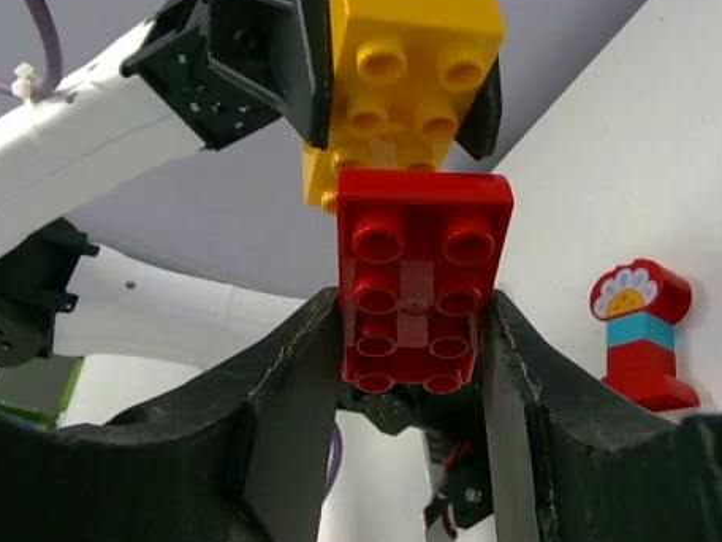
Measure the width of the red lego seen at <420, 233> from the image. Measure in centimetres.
The estimated width of the red lego seen at <420, 233> is 3.1 centimetres.

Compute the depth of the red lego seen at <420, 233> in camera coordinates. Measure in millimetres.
In camera coordinates, the red lego seen at <420, 233> has a depth of 118 millimetres.

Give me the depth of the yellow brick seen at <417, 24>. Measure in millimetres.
The camera is separated from the yellow brick seen at <417, 24> by 115 millimetres.

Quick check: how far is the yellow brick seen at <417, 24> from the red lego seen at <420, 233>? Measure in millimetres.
The yellow brick seen at <417, 24> and the red lego seen at <420, 233> sit about 39 millimetres from each other.

